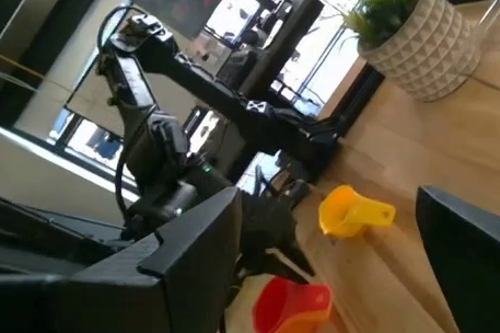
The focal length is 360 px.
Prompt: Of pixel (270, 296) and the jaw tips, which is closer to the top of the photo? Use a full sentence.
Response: The jaw tips are closer to the top edge than pixel (270, 296).

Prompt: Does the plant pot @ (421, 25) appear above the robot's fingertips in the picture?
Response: Yes.

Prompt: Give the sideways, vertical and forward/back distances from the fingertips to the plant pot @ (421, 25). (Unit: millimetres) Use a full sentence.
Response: The three-part move needed to put the fingertips on the plant pot @ (421, 25) is 145 mm to the right, 33 mm up and 375 mm forward.

